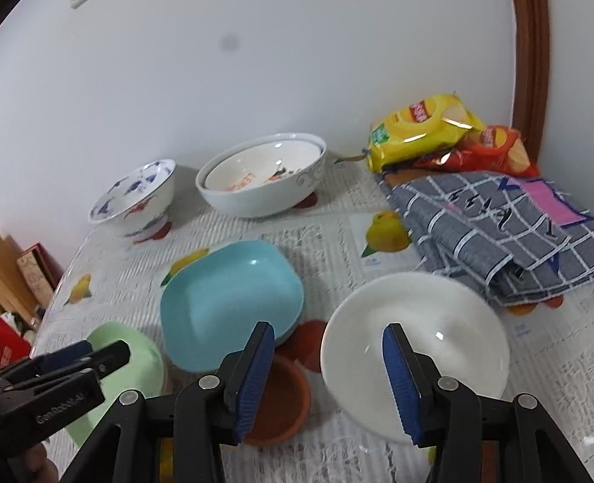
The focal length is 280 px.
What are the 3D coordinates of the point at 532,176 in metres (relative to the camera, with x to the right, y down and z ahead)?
(0.329, -0.100, 0.284)

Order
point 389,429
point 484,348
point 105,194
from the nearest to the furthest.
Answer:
point 389,429, point 484,348, point 105,194

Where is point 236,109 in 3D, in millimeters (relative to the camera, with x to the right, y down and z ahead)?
(-109, -229, 443)

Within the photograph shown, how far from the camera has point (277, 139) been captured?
461 millimetres

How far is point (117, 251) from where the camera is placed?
418 millimetres

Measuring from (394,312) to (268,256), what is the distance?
148mm

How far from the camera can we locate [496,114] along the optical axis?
429mm

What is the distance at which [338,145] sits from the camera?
19.23 inches

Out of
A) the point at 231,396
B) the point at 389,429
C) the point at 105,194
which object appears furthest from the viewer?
the point at 105,194

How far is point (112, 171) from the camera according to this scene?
1.590ft

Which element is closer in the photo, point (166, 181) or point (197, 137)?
point (166, 181)

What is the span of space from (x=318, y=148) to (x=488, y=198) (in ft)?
0.807

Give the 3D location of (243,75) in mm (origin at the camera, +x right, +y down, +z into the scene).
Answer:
(-96, -279, 406)

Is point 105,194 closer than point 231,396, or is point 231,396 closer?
point 231,396

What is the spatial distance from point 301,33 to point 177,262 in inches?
15.60

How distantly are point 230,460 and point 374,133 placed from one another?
44.2 centimetres

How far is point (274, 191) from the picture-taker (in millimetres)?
328

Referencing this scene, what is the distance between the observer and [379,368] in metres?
0.179

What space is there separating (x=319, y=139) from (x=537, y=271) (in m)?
0.339

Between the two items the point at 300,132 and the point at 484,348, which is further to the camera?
the point at 300,132

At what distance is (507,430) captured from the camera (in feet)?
0.150

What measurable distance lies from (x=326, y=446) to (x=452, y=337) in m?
0.123

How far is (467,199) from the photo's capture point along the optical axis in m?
0.275
